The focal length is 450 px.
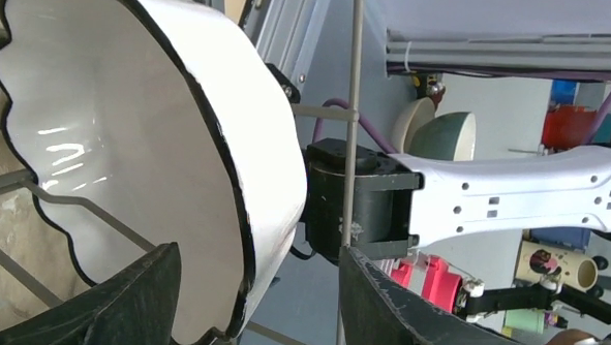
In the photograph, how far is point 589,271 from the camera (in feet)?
7.573

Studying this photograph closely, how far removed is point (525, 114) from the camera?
241.8 cm

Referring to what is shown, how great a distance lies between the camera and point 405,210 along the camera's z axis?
32.4cm

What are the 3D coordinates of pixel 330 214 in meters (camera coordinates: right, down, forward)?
(0.017, 0.030, 0.317)

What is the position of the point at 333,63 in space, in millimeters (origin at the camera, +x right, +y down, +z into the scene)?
(32, -128, 530)

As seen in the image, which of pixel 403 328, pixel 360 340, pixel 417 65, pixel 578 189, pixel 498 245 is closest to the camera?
pixel 403 328

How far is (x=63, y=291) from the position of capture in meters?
0.266

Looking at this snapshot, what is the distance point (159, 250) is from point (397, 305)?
2.87 inches

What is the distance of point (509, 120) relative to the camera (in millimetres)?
2443

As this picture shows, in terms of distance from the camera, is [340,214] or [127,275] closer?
[127,275]

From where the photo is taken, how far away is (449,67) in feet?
2.154

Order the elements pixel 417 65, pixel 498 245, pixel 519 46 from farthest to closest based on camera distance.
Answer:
pixel 498 245 > pixel 417 65 > pixel 519 46

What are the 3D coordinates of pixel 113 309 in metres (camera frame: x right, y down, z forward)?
(-0.038, 0.027, 0.086)

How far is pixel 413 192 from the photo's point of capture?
32.2 centimetres

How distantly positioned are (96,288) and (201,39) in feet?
0.230

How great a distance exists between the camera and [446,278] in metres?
1.017

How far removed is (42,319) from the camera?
82 mm

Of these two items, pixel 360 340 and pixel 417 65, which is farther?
pixel 417 65

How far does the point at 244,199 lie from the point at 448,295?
0.981m

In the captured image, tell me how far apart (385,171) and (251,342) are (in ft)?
0.818

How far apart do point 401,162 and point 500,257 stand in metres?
2.274

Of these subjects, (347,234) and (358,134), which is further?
(358,134)

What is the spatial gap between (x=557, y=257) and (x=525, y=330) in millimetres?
407
